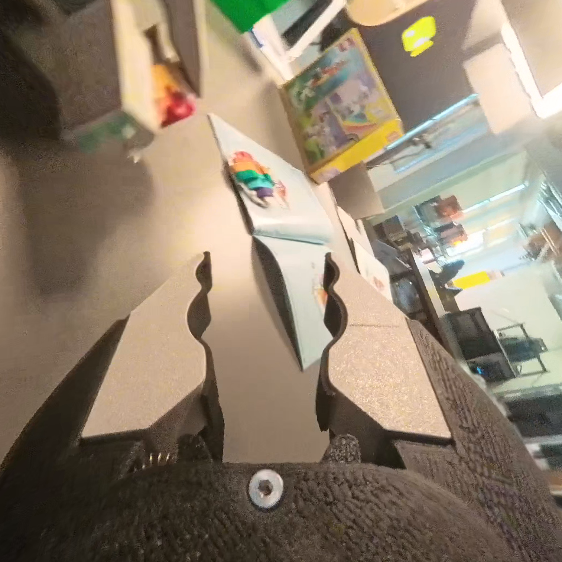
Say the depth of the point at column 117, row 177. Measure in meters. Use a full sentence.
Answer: From the lens, the point at column 117, row 177 is about 0.160 m away.
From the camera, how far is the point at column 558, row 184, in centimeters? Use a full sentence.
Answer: The point at column 558, row 184 lies at roughly 419.0 cm from the camera.
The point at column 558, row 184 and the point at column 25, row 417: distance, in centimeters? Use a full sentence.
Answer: Going straight from the point at column 558, row 184 to the point at column 25, row 417 covers 575.8 cm.
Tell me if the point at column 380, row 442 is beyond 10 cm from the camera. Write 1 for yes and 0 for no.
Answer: 0
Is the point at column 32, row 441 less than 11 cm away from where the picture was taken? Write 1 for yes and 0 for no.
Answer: 1
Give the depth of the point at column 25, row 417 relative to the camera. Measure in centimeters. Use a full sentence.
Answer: In camera coordinates, the point at column 25, row 417 has a depth of 9.3 cm.
